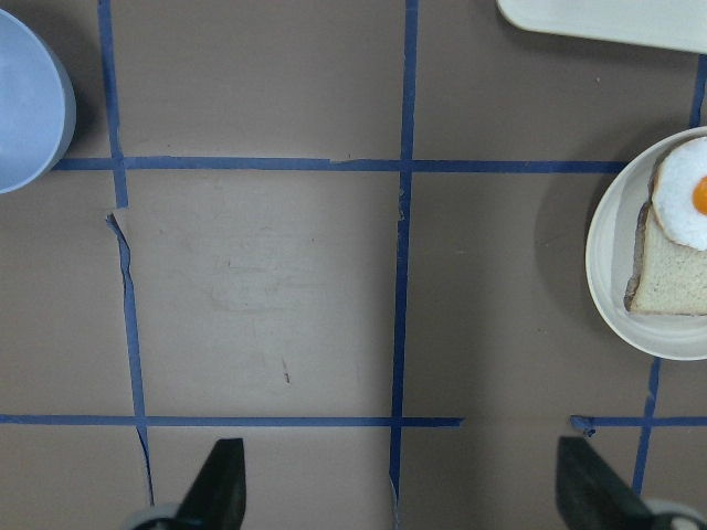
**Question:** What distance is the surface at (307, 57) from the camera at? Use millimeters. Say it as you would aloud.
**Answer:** four hundred eight millimetres

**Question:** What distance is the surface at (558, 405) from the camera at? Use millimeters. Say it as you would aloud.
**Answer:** four hundred eighty-three millimetres

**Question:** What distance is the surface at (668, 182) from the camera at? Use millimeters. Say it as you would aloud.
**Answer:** four hundred eleven millimetres

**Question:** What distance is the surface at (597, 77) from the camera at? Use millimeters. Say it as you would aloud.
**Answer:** four hundred sixteen millimetres

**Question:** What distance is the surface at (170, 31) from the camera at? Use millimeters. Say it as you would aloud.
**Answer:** four hundred two millimetres

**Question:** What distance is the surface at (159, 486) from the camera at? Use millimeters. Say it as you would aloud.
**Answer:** four hundred ninety-five millimetres

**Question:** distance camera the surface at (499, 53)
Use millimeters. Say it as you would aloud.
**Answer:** four hundred ten millimetres

